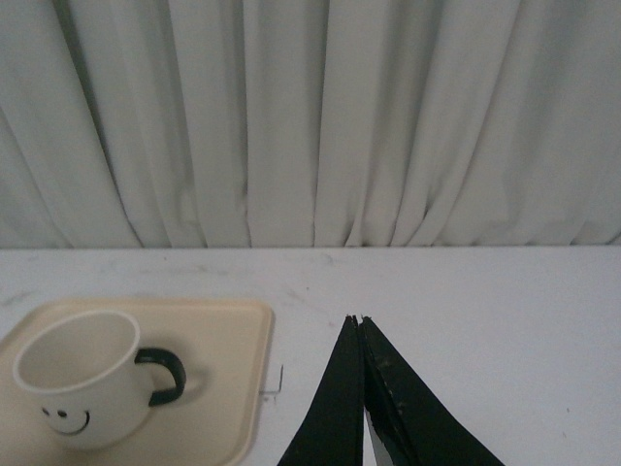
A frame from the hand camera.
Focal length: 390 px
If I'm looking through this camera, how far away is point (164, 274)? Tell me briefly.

568 mm.

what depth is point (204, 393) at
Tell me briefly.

Roughly 385 mm from the viewpoint.

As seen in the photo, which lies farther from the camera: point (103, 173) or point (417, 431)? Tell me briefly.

Point (103, 173) lies farther out.

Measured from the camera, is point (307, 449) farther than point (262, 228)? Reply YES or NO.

NO

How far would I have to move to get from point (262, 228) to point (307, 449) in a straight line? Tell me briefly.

About 546 mm.

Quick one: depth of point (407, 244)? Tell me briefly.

About 627 mm.

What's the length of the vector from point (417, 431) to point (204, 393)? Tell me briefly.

The distance is about 366 mm.

